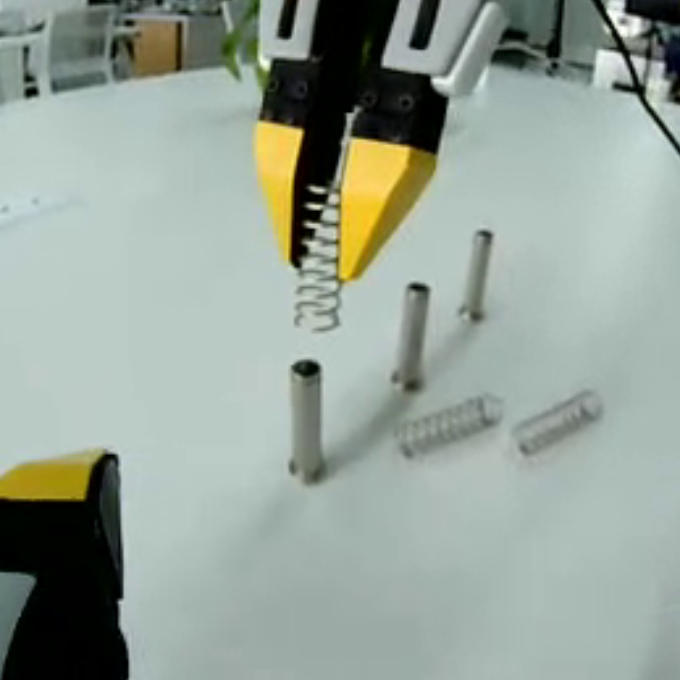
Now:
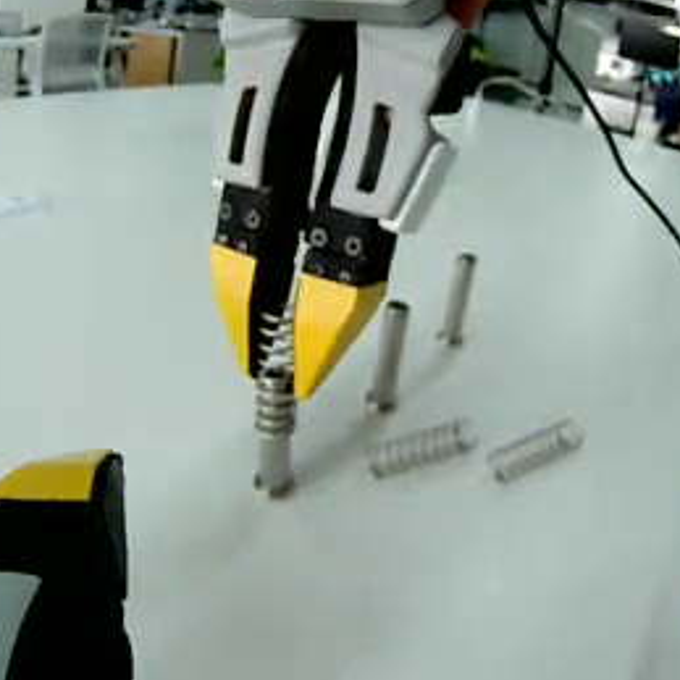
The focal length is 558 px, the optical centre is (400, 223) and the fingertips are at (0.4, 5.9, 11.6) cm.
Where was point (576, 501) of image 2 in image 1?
[597, 476]
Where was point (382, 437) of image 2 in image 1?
[409, 416]
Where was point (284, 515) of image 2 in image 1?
[314, 500]
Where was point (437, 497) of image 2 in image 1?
[462, 475]
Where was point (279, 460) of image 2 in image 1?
[311, 443]
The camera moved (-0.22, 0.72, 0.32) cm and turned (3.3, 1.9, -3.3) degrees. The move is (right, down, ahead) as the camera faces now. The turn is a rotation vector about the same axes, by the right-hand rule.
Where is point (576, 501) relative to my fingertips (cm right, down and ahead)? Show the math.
In image 1: (597, 476)
Lens distortion: too large to triangulate
Depth ≈ 22.4 cm
Right of the camera ≈ 8.1 cm
Down from the camera ≈ 12.7 cm
From the fingertips = (right, down, depth) - fingertips = (8.1, 12.7, 22.4) - (0.4, 5.9, 11.6) = (7.7, 6.8, 10.8) cm
Between the fingers? no
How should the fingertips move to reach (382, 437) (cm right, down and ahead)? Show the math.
In image 1: (409, 416)
Lens distortion: too large to triangulate
Depth ≈ 25.3 cm
Right of the camera ≈ -0.9 cm
Down from the camera ≈ 10.2 cm
From the fingertips = (right, down, depth) - fingertips = (-0.9, 10.2, 25.3) - (0.4, 5.9, 11.6) = (-1.3, 4.3, 13.7) cm
Between the fingers? no
